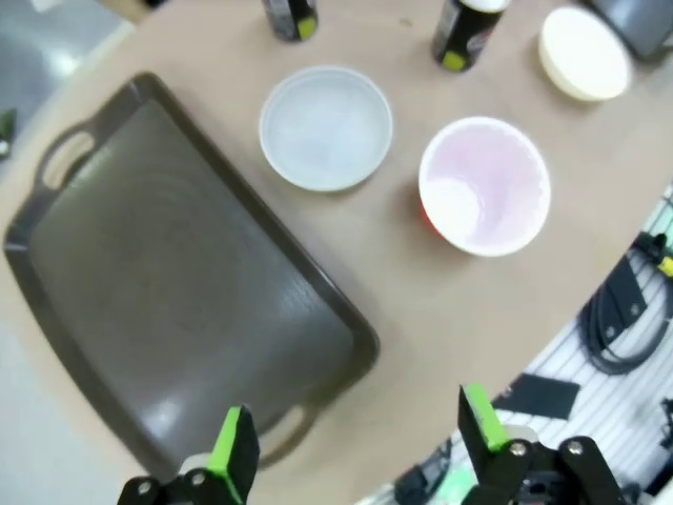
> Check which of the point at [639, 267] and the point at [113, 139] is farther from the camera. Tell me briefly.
The point at [639, 267] is deeper.
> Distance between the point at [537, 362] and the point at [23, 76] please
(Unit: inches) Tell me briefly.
About 76 inches apart.
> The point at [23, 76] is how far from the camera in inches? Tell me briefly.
It's roughly 43 inches from the lens.
